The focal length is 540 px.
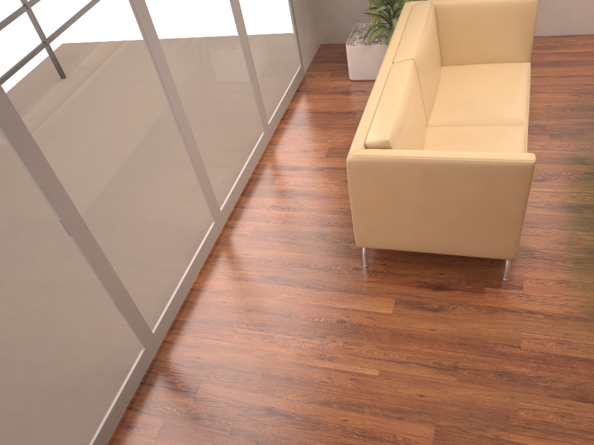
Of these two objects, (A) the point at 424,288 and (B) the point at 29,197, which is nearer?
(B) the point at 29,197

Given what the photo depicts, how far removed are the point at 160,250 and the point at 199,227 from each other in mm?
449

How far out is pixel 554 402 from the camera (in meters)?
2.41

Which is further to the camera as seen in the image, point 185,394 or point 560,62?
point 560,62

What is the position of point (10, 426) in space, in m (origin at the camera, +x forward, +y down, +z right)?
(2.05, 0.80, -1.13)

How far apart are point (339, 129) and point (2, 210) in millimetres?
2843

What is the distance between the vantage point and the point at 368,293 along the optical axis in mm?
3076

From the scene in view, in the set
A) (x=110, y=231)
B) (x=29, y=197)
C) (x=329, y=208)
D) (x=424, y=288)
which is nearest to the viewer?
(x=29, y=197)

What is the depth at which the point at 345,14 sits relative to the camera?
524 cm

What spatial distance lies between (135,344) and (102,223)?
702mm

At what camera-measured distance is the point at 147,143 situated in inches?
112

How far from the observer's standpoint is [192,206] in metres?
3.30

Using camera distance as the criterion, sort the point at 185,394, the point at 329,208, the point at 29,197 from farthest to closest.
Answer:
the point at 329,208
the point at 185,394
the point at 29,197

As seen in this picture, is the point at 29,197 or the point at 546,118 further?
the point at 546,118

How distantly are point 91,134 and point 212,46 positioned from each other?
4.16 ft

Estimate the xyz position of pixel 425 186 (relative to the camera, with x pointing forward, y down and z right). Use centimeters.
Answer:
(270, -17, 63)

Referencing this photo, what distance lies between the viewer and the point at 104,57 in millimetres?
2499

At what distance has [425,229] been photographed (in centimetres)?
289

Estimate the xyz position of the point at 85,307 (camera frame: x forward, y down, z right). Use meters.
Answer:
(2.44, 0.39, -0.96)

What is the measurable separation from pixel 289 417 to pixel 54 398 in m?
1.08

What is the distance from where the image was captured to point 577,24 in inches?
186

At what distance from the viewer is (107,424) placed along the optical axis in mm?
2606

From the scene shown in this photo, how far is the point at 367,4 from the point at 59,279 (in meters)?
3.95
